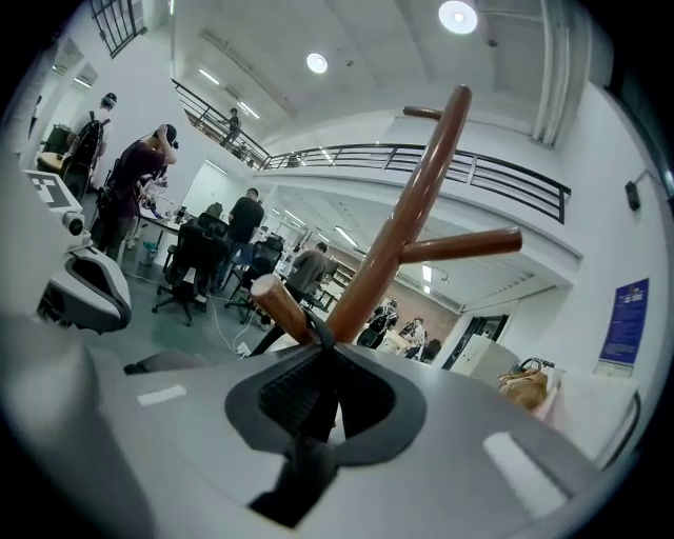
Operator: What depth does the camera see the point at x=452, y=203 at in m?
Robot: 1.46
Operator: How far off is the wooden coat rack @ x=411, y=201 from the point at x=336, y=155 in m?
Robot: 3.83
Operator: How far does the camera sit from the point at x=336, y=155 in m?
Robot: 3.11
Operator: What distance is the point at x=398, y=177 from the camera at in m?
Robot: 1.83
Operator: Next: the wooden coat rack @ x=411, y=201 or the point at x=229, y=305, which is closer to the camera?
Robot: wooden coat rack @ x=411, y=201
